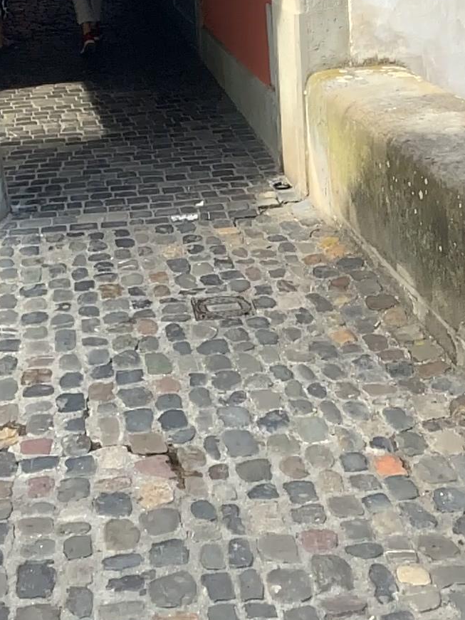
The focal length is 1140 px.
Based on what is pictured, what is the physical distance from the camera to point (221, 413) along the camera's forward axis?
3.19m

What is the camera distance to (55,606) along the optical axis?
8.04ft

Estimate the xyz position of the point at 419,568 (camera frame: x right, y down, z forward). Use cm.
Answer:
(40, 55, 253)

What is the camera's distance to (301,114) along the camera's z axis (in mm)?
4588

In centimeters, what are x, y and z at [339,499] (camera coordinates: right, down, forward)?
(26, 45, 279)

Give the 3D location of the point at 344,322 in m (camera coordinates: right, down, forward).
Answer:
(0.36, 0.04, 3.68)

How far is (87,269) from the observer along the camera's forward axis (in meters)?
4.16

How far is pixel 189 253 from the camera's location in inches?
168

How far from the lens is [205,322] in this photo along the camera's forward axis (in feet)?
12.2

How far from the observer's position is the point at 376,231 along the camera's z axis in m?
3.90

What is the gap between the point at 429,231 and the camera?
3.41 metres

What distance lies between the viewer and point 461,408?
10.4ft
